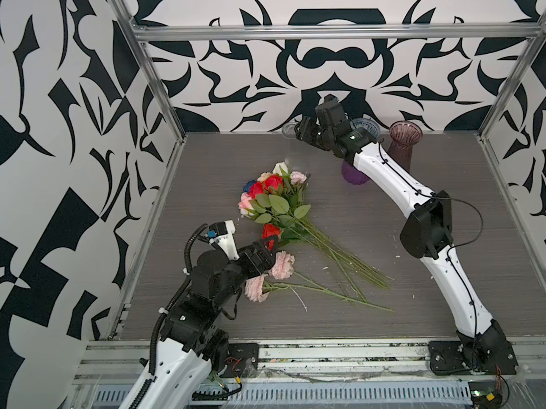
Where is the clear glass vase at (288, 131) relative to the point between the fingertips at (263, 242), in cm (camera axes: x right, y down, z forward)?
4.8, -29.2, 13.4
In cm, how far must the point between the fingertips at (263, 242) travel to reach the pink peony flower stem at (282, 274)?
12.5
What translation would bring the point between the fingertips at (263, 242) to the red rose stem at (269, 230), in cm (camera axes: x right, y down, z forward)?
-0.5, -0.4, 12.8
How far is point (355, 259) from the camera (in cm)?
90.5
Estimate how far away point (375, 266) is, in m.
0.91
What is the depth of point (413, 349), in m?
0.78
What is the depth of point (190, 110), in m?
1.20
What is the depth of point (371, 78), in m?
1.11
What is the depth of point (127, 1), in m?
0.90
